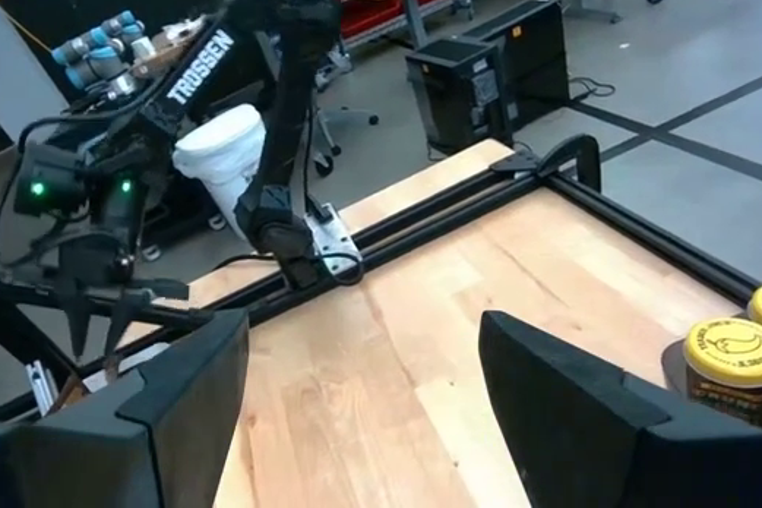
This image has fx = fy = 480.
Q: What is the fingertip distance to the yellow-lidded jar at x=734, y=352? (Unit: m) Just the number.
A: 0.315
